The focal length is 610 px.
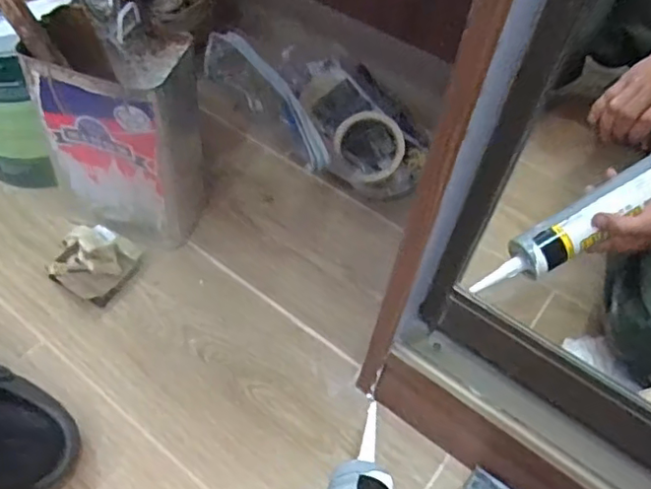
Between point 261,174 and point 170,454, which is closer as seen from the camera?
point 170,454

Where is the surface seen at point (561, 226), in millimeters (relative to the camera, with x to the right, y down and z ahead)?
(257, -20, 669)

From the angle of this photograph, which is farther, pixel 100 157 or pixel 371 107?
pixel 371 107

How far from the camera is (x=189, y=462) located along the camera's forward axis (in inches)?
23.14

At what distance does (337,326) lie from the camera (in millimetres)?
711

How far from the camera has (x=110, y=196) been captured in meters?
0.698

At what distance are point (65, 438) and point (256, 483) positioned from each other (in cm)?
18.2

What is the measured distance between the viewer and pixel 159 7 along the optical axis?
3.035 feet

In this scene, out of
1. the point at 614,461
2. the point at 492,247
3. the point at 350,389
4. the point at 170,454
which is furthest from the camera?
the point at 492,247

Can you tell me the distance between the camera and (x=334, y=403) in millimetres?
641

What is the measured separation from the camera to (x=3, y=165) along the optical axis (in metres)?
0.768

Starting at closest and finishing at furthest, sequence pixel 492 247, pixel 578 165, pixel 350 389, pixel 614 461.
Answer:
pixel 614 461
pixel 350 389
pixel 492 247
pixel 578 165

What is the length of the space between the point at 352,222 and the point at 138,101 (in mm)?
337

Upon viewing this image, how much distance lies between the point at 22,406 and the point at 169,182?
0.876 feet

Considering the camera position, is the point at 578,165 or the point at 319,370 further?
the point at 578,165

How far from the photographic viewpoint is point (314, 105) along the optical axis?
2.864ft

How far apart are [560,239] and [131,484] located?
1.659ft

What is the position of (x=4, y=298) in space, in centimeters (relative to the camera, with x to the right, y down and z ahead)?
(-36.4, 6.1, 67.6)

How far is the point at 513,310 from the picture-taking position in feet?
2.445

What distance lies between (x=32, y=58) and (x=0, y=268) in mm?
261

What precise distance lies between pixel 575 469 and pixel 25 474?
46.6cm

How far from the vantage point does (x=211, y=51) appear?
85.0 cm

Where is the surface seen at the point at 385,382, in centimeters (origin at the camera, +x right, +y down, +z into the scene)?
(6.0, 13.8, 61.3)
